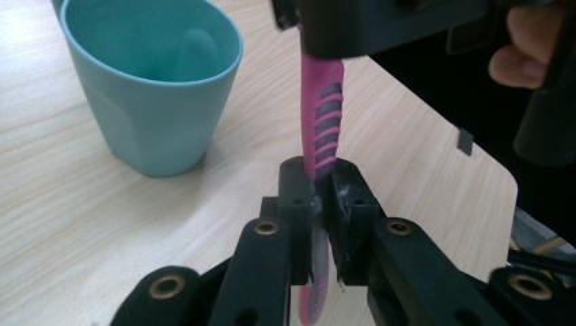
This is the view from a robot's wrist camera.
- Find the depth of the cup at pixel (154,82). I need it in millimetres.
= 134
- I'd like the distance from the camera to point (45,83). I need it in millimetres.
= 224
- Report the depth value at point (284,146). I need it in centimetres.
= 27.6
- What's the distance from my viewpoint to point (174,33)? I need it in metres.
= 0.199
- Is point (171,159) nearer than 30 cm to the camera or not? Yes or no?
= Yes.
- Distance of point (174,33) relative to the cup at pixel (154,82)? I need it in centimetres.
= 8.5
